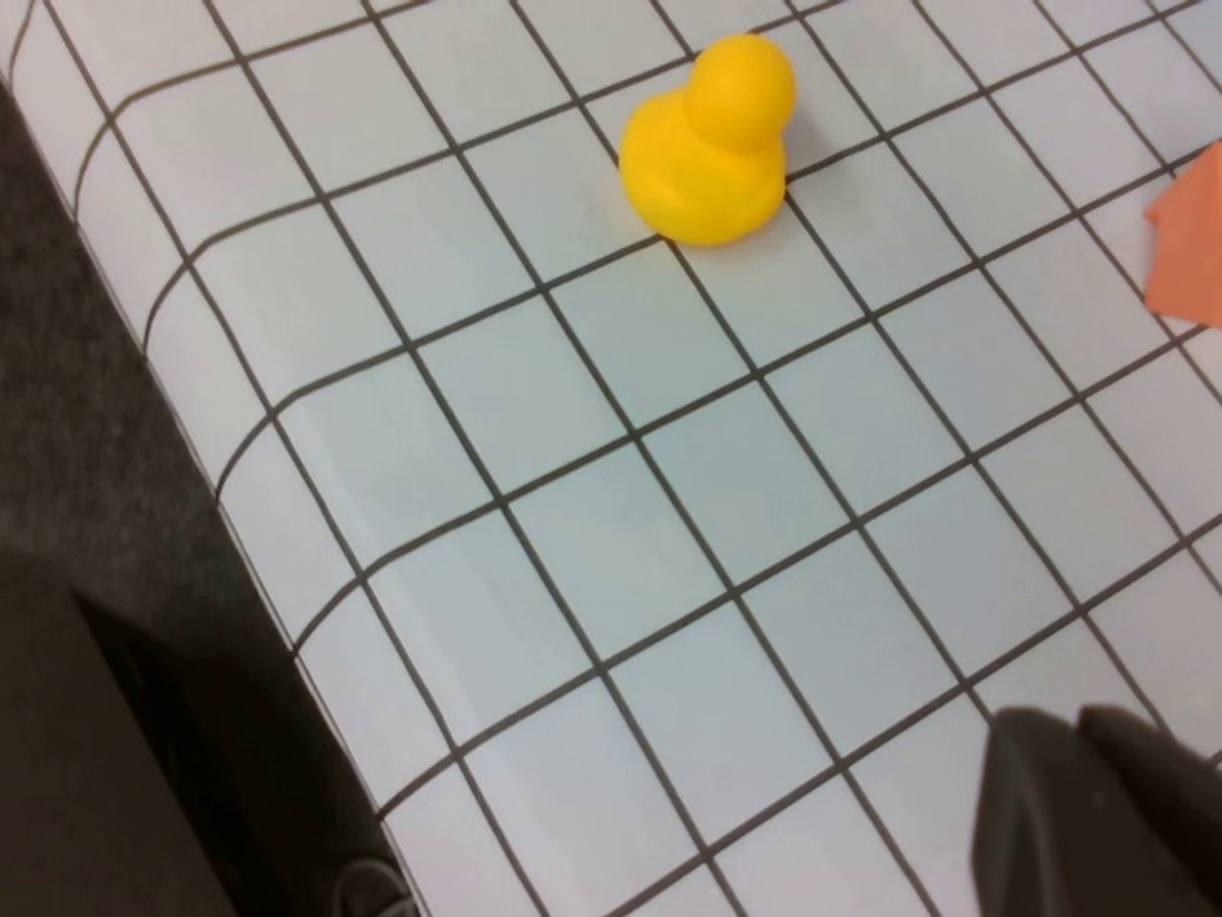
Question: Is the yellow duck's width under 1.9 cm? Answer yes or no.
Answer: no

Question: Depth of the yellow duck from the viewer in cm?
Answer: 30.6 cm

Question: I'm wondering how far the orange cube at pixel column 1188, row 247 is from the yellow duck at pixel column 711, row 146. Give it in cm.
Answer: 13.1 cm

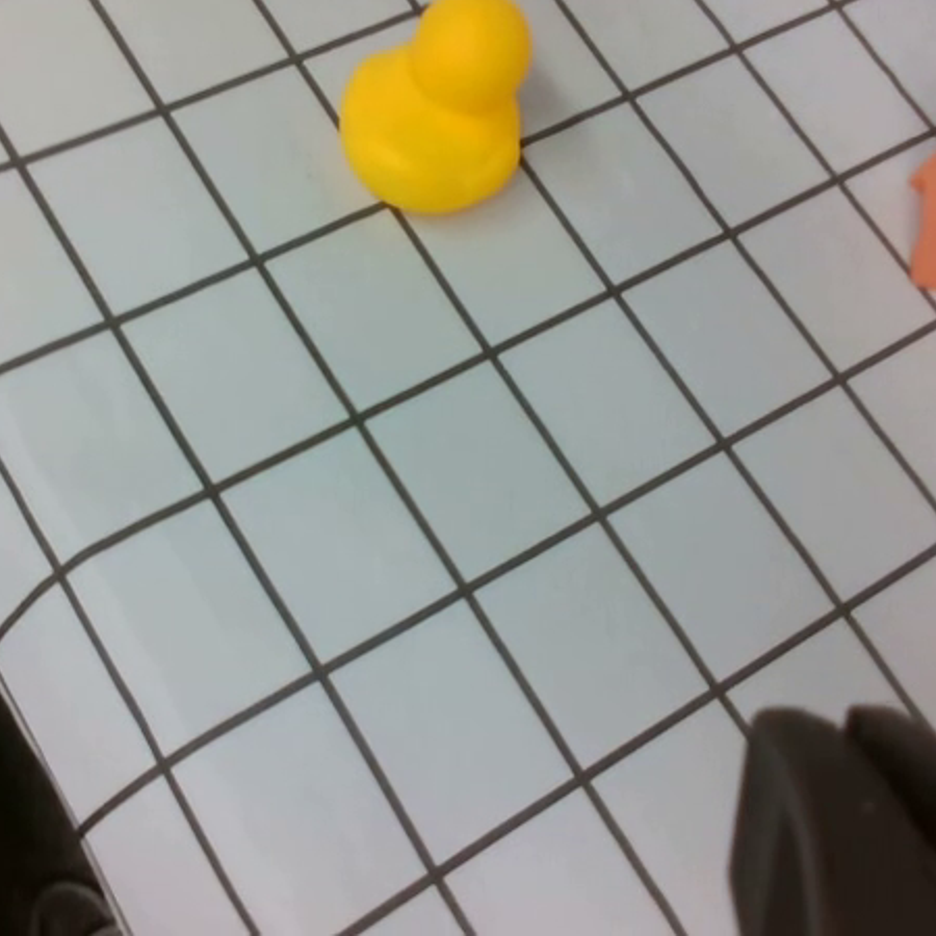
Question: Is the duck's width under 10 cm? Answer yes or no.
Answer: yes

Question: Depth of the duck from the viewer in cm?
Answer: 30.4 cm

